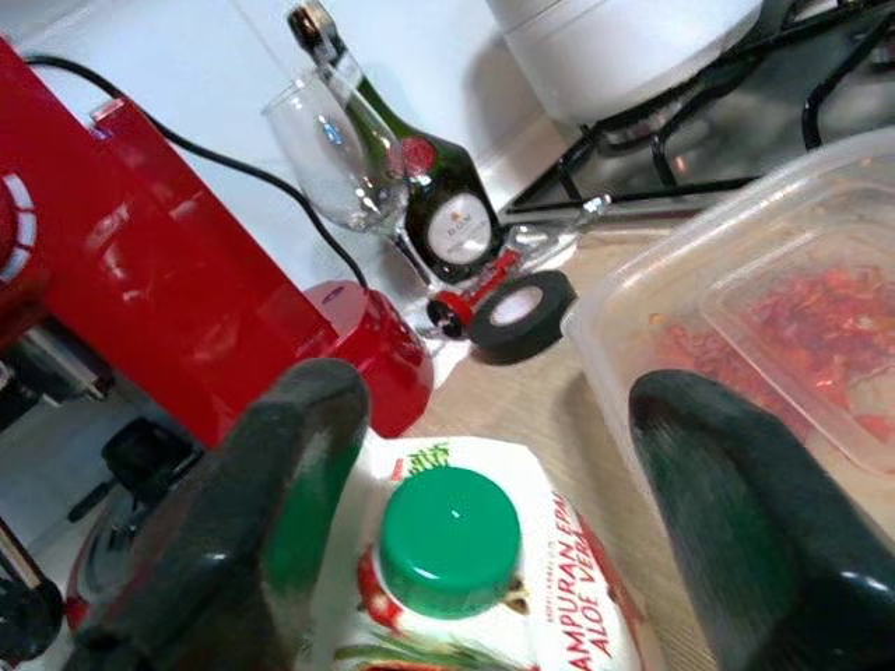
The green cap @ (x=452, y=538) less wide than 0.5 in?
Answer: No
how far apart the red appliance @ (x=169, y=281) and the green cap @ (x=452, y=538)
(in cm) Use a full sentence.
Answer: The red appliance @ (x=169, y=281) and the green cap @ (x=452, y=538) are 24.0 cm apart.
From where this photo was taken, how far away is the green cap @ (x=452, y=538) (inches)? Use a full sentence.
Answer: The range from the camera to the green cap @ (x=452, y=538) is 3.9 in.
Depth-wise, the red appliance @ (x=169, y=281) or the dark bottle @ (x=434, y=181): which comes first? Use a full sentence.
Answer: Out of the red appliance @ (x=169, y=281) and the dark bottle @ (x=434, y=181), closest to the camera is the red appliance.
